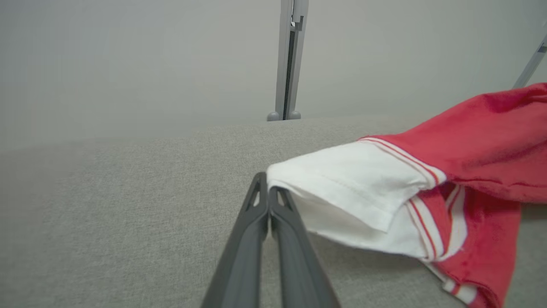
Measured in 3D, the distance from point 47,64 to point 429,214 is 775 mm.
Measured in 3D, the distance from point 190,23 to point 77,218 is 505 mm.
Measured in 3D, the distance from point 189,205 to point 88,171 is 143 mm.
